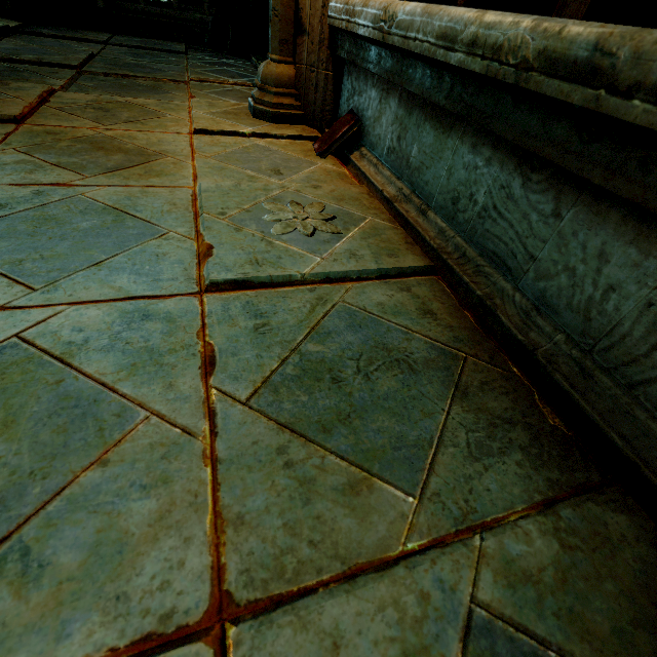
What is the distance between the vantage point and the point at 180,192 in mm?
1696

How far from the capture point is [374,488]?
0.77m

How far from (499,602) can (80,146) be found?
2734 millimetres

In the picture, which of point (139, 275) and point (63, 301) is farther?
point (139, 275)

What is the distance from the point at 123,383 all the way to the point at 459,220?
57.1 inches

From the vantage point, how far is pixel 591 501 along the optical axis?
0.79 meters

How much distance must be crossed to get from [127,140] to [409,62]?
176 cm

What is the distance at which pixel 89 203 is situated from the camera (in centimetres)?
150

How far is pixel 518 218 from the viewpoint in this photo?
1.21 metres

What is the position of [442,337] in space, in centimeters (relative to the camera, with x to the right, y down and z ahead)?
(41, 3, 118)

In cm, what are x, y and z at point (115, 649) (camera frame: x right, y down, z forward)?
(-35, 52, 53)

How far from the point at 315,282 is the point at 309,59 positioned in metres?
2.22

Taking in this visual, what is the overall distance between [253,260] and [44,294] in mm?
681

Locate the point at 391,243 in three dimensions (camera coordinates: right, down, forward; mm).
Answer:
(294, -394, 1529)

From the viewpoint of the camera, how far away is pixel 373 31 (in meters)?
1.72

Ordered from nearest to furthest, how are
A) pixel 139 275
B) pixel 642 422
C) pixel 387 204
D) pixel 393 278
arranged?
pixel 642 422 < pixel 139 275 < pixel 393 278 < pixel 387 204

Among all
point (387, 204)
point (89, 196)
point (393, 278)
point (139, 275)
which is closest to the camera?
point (139, 275)

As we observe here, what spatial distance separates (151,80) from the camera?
11.3 feet

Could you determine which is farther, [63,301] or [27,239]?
[27,239]

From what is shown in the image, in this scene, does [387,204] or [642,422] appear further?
[387,204]

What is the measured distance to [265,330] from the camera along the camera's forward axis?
42.8 inches

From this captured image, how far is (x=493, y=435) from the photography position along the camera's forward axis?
0.92 meters

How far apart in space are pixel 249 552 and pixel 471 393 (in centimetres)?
74
